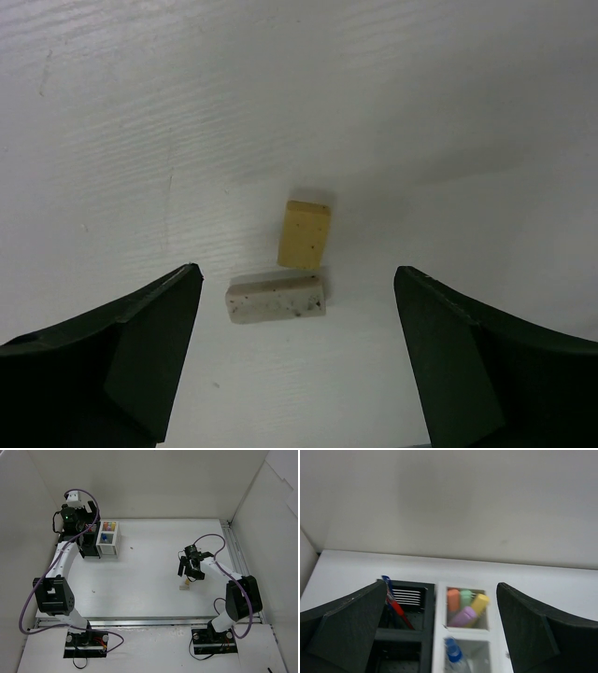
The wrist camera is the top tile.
Tell me which way, left or right, the TCP should go for the pale speckled eraser at x=277, y=299.
A) right B) left
B) left

How much space is there between your fingertips and the yellowish eraser at x=304, y=233?
A) 3.5cm B) 1.7cm C) 15.6cm D) 7.4cm
A) 3.5cm

How far ahead of the fingertips, in the direction they point, is the pale speckled eraser at x=277, y=299?
A) 15.7cm B) 3.5cm C) 1.7cm D) 7.4cm
C) 1.7cm

